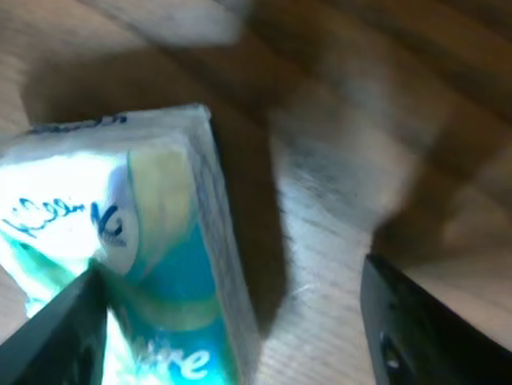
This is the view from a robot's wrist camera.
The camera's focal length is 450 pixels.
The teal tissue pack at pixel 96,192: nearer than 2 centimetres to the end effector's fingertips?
No
